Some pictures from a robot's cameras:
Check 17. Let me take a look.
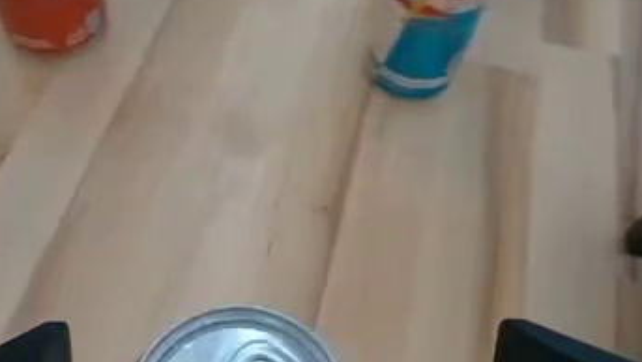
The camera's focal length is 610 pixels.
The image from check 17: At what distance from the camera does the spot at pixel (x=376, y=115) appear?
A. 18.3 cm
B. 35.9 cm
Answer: B. 35.9 cm
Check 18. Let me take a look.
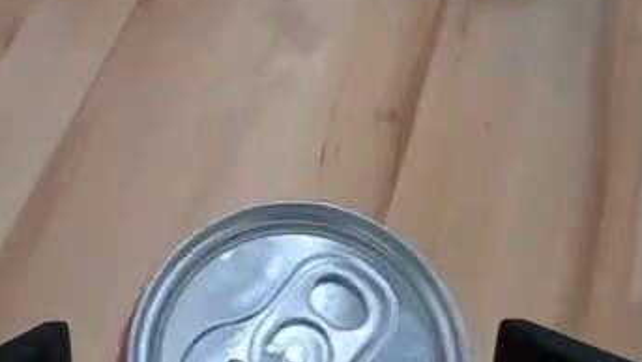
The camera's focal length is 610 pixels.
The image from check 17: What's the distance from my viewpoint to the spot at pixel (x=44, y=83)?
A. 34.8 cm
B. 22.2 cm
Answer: A. 34.8 cm
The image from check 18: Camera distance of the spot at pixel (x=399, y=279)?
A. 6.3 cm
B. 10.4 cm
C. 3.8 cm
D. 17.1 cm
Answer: B. 10.4 cm
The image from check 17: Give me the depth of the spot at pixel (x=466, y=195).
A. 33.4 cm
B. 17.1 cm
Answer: A. 33.4 cm
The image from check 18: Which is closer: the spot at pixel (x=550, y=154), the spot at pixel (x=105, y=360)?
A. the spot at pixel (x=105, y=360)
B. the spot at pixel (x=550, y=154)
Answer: A. the spot at pixel (x=105, y=360)
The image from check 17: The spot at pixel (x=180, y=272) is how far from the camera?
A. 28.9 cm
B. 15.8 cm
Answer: A. 28.9 cm
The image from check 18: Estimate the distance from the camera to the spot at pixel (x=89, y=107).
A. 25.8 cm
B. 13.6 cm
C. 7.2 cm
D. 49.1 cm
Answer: A. 25.8 cm
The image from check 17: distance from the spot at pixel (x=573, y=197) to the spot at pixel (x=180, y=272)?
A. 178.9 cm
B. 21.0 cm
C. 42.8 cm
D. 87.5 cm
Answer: B. 21.0 cm
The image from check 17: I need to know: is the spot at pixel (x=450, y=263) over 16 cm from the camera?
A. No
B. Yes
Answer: B. Yes
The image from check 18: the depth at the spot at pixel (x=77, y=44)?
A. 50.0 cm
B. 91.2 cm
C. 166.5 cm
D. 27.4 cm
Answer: D. 27.4 cm
